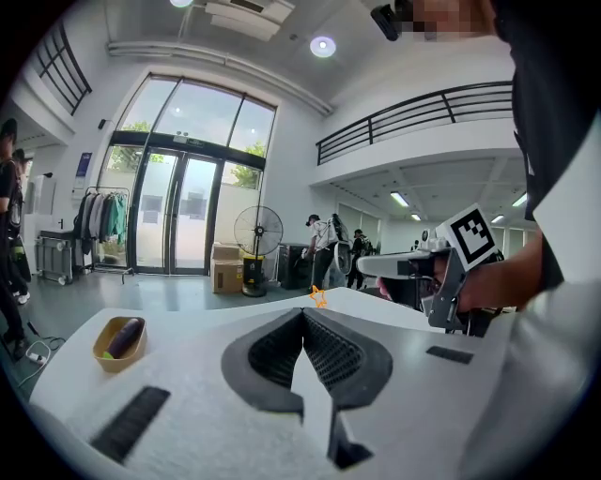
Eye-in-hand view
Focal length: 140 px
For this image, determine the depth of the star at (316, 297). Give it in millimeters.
713 millimeters

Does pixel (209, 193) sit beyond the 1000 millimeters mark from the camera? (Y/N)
Y

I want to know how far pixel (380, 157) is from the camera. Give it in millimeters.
2131 millimeters

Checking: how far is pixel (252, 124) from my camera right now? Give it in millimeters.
2913 millimeters

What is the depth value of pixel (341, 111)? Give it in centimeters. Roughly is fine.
316 centimeters

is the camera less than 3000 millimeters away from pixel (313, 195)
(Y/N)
N

